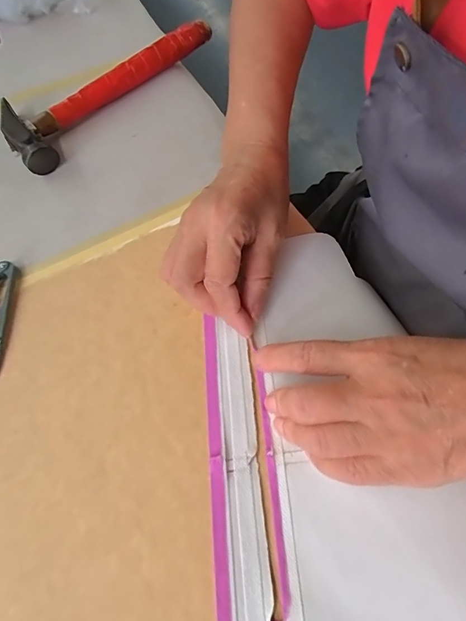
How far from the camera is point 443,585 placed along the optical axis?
0.782 ft

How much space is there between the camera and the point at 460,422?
205 millimetres

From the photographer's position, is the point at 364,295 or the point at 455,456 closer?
the point at 455,456

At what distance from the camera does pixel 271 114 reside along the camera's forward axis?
293mm

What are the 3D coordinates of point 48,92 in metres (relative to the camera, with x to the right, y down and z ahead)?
(-0.194, -0.232, 0.396)

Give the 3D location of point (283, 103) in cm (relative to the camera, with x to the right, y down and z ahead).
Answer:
(4.1, -16.9, 29.8)

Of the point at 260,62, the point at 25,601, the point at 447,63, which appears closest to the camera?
the point at 447,63

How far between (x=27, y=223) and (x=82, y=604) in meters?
0.270

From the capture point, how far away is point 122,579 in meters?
0.256

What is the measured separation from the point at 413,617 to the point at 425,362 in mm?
130

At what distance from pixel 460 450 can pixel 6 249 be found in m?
0.345

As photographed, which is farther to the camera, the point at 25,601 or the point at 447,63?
the point at 25,601

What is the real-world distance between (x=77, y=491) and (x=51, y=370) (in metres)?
0.081

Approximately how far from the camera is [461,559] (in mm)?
242

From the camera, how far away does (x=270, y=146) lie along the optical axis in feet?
0.942

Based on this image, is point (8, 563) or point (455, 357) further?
point (8, 563)

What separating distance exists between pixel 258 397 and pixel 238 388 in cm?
1.4

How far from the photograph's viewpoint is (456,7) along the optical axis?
17.3 centimetres

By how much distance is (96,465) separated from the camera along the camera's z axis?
27.4cm

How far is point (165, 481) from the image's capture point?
27.0 cm

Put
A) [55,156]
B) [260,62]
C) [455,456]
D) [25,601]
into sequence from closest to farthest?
[455,456]
[25,601]
[260,62]
[55,156]

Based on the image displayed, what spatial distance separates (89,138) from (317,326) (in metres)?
0.281

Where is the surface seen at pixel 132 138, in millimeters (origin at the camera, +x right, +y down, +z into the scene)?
(-98, -170, 372)
